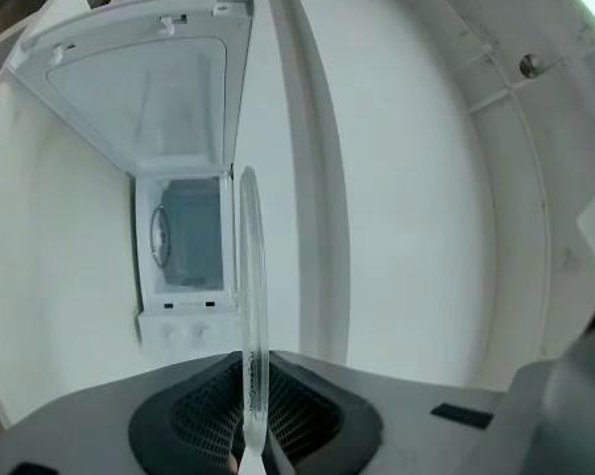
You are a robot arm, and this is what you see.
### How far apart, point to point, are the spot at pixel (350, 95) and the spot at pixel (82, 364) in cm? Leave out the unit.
134.3

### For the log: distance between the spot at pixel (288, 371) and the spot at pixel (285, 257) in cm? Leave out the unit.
79.8

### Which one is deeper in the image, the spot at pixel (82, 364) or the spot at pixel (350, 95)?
spot at pixel (350, 95)

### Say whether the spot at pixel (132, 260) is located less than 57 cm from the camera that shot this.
yes

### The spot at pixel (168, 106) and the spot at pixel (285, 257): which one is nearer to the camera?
spot at pixel (168, 106)

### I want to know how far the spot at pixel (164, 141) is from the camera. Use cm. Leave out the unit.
28.5

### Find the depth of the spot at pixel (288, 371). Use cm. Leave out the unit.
8.0

